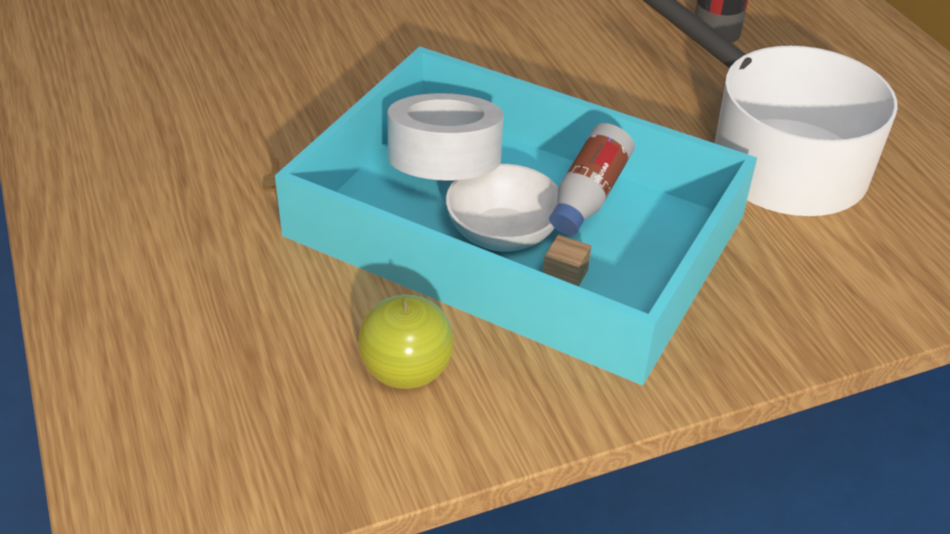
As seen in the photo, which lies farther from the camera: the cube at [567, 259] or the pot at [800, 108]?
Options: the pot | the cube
the pot
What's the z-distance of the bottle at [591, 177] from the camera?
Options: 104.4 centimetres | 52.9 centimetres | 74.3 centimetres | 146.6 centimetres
104.4 centimetres
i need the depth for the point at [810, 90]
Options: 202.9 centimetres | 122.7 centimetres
122.7 centimetres
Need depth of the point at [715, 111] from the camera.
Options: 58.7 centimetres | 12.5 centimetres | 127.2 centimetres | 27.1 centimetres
127.2 centimetres
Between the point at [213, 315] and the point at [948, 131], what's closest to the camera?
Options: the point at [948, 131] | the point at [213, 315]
the point at [213, 315]
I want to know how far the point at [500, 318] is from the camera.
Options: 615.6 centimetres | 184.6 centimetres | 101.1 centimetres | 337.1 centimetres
101.1 centimetres
